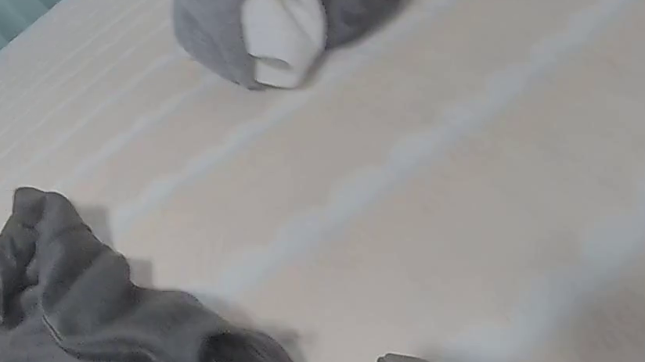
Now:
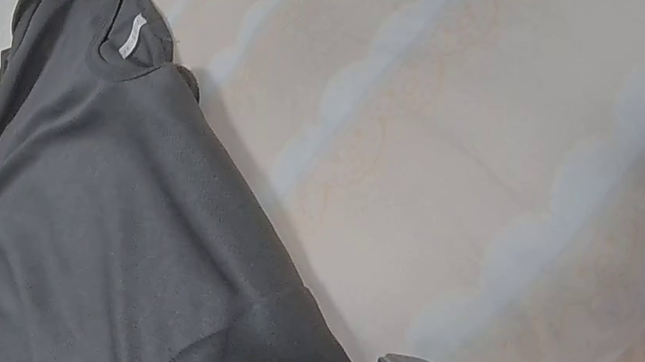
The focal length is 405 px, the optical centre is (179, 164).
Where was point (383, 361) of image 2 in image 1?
on the gripper
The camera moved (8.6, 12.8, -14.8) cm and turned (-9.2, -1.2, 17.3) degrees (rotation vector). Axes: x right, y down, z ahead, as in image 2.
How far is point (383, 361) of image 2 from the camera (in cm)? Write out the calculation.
Same point in image 1: it moves with the camera, so can't triangulate
Depth ≈ 8.5 cm
